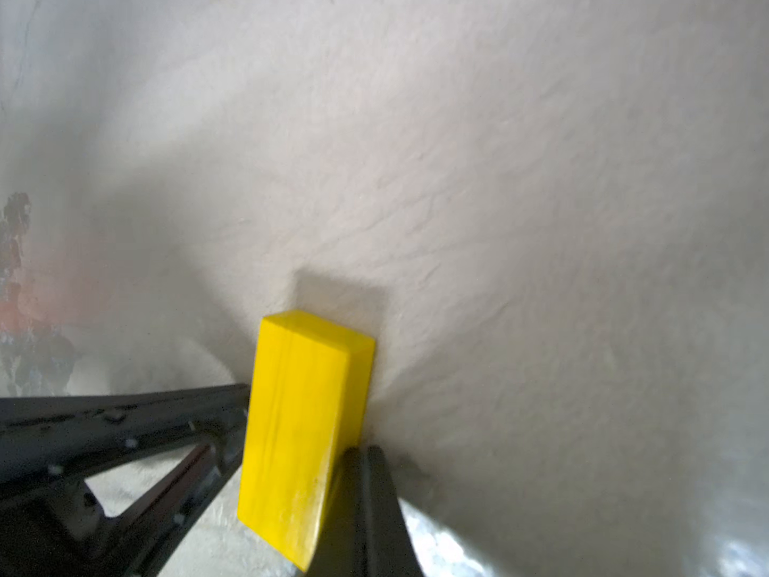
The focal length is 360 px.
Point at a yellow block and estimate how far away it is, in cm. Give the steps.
Position in the image: (312, 362)
Edges: (282, 553), (320, 318)
Apparent span = √((320 − 282)² + (553 − 318)²) = 238 px
True span ≈ 6.5 cm
Distance = focal length × true span / apparent span = 360 × 6.5 / 238 = 9.8 cm
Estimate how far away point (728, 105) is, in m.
0.062
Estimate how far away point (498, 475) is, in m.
0.084
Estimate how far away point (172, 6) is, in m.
0.128
